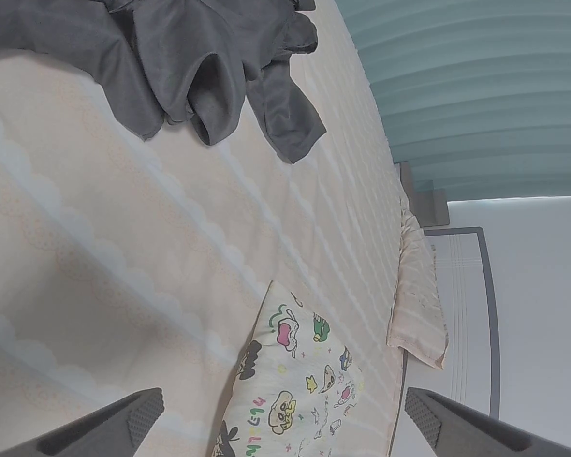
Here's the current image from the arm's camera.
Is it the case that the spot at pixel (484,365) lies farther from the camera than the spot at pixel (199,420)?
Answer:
yes
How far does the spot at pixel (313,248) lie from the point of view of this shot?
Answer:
37.5 centimeters
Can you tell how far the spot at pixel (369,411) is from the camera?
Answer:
56.4 centimeters
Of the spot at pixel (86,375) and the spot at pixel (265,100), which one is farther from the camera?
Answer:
the spot at pixel (265,100)
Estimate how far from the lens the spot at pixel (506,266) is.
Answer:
107.2 centimeters
